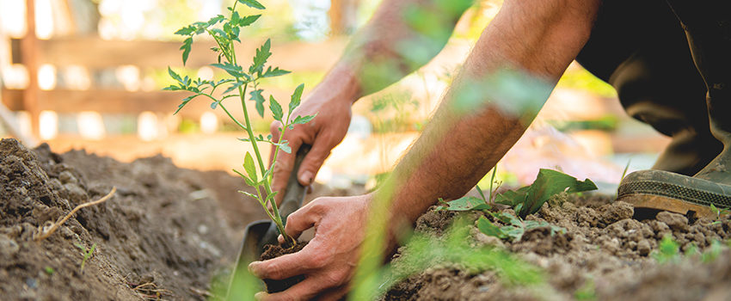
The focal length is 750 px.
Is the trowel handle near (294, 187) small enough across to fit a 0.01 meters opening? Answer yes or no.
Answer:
No
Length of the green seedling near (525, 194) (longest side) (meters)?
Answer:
~0.182 meters
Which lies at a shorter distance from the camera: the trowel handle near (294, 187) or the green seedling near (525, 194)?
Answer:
The green seedling
